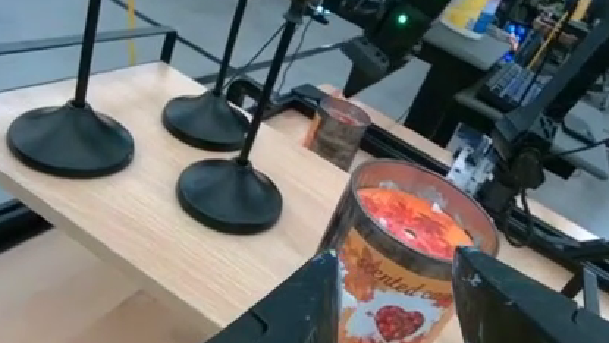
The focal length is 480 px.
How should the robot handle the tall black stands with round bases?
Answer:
Grip each one by its thin stem and keep it upright so that it doesn't tip over.
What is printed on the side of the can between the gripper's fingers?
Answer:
It has an orange label with a leaf design, a red heart shape and lettering that includes the word "scented".
Is the gap between the camera and point (116,8) smaller than 1 meter? Return a boolean.
Answer:
false
What distance separates point (482,246) from the camera? Roughly is fine.
Answer:
0.22 meters
How far from the camera would you say point (468,268) is? Roughly is fine.
Answer:
0.09 meters
Looking at this photo, what's the depth of the candle stick holders near (229,192)? Roughly is fine.
Answer:
0.30 meters
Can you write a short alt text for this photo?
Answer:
A robot gripper reaches around a decorated candle can beside a light wooden board holding black stands with round bases.
